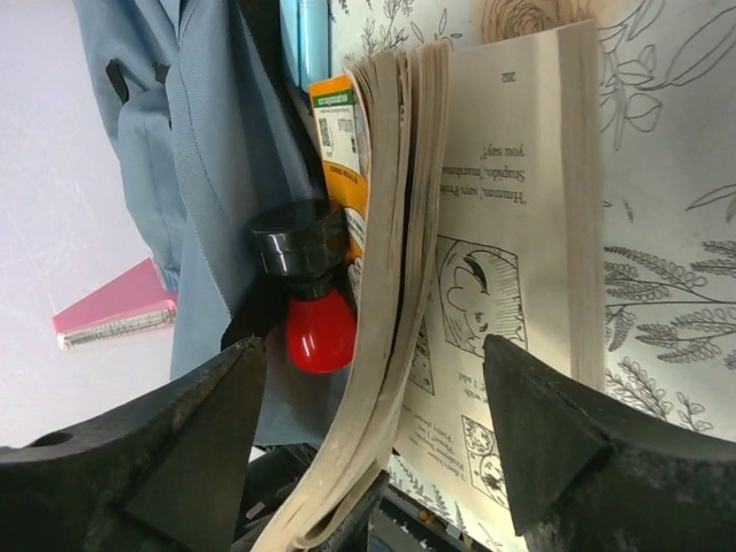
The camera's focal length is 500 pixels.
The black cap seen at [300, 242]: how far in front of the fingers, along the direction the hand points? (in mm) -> Around 64 millimeters forward.
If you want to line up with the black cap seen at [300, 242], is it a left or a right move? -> From what I can see, left.
